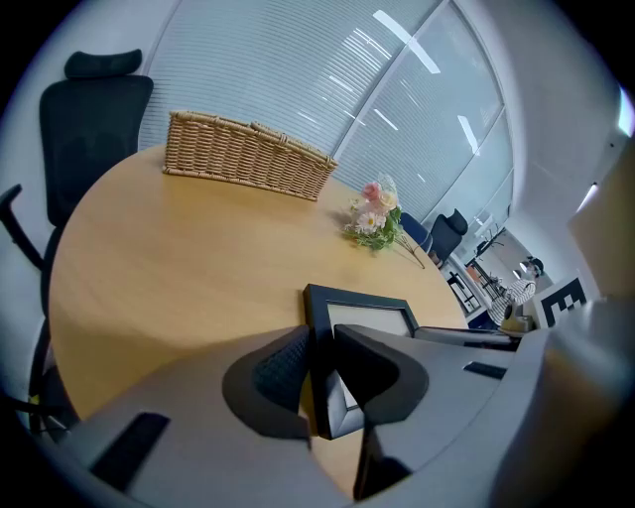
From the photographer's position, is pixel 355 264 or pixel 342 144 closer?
pixel 355 264

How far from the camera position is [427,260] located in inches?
19.71

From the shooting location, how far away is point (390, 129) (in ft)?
2.08

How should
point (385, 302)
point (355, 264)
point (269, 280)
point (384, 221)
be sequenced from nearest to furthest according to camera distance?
point (269, 280) → point (385, 302) → point (355, 264) → point (384, 221)

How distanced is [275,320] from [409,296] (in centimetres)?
22.9

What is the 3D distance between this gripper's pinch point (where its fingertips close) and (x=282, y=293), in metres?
0.04

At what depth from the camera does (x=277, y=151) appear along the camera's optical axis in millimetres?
205

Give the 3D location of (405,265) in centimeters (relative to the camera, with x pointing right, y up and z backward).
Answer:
(20.9, -2.9, -32.8)

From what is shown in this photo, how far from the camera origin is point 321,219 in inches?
10.52

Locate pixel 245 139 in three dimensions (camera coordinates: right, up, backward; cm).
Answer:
(-10.3, 16.2, -16.9)

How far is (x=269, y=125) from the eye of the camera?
1.733ft

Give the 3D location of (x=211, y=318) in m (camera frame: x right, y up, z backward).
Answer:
(-0.069, -0.043, -0.081)

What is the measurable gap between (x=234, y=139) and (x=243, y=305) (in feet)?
0.70

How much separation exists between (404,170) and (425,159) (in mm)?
191

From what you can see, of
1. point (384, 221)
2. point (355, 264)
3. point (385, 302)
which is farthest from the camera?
point (384, 221)

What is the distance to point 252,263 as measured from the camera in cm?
12.8

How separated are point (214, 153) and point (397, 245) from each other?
465mm

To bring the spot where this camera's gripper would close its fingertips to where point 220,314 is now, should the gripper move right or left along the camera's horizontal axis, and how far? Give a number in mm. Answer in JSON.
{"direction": "left", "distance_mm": 73}

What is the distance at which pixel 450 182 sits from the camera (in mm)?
966

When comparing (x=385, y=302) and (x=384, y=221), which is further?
(x=384, y=221)

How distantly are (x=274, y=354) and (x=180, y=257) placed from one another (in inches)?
4.07

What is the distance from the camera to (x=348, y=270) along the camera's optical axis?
0.20 m

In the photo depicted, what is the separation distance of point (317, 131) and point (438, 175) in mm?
980

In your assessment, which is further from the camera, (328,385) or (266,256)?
(266,256)

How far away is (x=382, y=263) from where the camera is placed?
266mm

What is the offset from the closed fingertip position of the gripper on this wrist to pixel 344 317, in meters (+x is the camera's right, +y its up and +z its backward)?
(0.016, -0.003, -0.015)

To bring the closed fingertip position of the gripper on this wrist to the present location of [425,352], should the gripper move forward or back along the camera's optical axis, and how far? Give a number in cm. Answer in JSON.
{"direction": "back", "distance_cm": 5.2}
